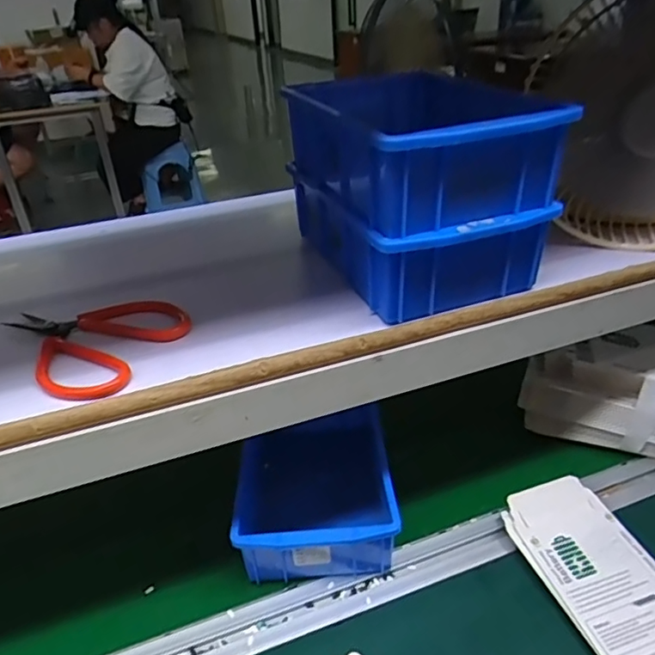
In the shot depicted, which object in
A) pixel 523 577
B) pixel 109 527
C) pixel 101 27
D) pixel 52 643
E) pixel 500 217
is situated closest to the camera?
pixel 500 217

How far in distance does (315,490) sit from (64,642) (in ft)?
0.952

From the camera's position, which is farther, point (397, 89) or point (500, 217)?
point (397, 89)

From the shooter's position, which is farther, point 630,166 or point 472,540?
point 472,540

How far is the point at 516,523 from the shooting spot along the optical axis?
48.4cm

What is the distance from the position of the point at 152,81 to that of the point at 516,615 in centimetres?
260.8

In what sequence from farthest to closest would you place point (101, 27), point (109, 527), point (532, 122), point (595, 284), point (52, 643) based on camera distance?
point (101, 27) → point (109, 527) → point (52, 643) → point (595, 284) → point (532, 122)

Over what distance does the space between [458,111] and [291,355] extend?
25.4 centimetres

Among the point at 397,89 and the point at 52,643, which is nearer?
the point at 397,89

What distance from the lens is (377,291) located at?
0.367m

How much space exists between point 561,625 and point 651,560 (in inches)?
3.79

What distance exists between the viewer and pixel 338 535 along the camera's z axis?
428mm

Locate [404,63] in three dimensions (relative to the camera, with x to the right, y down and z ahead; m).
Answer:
(0.149, -0.512, 1.088)

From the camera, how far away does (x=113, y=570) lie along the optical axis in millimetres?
722

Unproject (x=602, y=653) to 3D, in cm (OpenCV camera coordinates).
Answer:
(19.6, 23.2, 39.6)

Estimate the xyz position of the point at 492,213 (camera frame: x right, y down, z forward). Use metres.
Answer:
(0.102, -0.071, 0.348)

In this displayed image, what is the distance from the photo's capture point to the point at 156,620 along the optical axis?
1.932 ft

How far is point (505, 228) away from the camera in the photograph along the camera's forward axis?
0.348 m

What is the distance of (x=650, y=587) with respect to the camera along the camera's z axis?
430 mm

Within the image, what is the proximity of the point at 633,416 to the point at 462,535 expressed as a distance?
0.203 meters

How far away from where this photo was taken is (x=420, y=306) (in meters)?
0.370

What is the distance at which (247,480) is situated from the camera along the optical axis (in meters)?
0.497

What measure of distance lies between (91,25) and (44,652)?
100.49 inches
